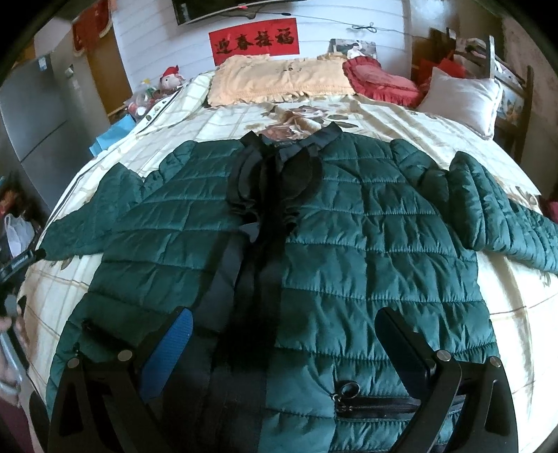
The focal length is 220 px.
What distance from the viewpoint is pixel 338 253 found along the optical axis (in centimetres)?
17.9

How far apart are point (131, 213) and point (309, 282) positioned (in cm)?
25.9

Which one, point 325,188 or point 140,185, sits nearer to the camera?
point 325,188

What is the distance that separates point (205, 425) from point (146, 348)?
87 mm

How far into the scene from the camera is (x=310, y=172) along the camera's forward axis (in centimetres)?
26.5

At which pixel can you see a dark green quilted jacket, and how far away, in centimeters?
(349, 244), 18.9 centimeters

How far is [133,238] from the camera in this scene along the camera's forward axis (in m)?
0.223

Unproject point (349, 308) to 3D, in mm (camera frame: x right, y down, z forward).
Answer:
(52, 59, 143)

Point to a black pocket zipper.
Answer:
(370, 400)

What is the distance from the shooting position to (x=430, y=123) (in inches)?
18.19

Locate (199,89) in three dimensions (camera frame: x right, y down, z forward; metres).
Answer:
(-0.385, -0.684, 0.857)

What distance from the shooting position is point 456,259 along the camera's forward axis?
155 millimetres

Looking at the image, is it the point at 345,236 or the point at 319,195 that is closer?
the point at 345,236

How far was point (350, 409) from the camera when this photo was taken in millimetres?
93

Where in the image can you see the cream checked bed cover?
(507, 289)

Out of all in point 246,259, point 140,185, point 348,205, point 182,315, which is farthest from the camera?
point 140,185

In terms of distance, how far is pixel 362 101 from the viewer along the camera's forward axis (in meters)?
0.702

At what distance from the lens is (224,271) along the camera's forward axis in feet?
0.544

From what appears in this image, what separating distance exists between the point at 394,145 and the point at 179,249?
12.57 inches

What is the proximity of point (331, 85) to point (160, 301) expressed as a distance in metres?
0.972
